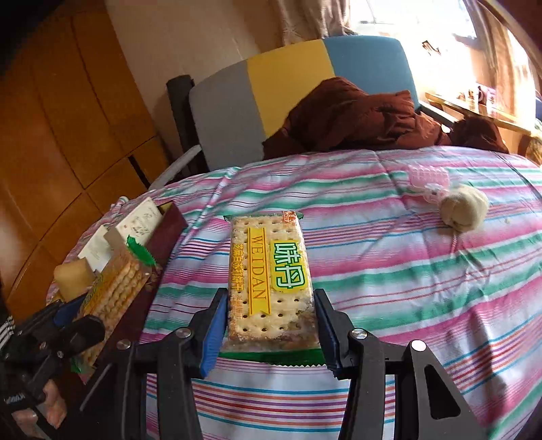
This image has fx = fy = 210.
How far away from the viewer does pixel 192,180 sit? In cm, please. Approximately 50 cm.
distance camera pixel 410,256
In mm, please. Its depth is about 177 mm.
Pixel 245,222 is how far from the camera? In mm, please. About 140 mm from the camera.
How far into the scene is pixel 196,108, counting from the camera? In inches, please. It's about 36 in away.
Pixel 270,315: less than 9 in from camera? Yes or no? yes
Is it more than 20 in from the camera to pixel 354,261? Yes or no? no
